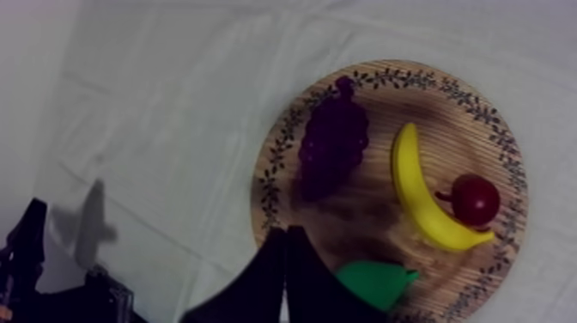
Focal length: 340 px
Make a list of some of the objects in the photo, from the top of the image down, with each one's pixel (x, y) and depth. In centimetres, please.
round wooden plate: [461, 131], 32.2 cm
purple grape bunch: [334, 142], 32.2 cm
yellow banana: [435, 224], 29.9 cm
green toy fruit: [379, 284], 30.1 cm

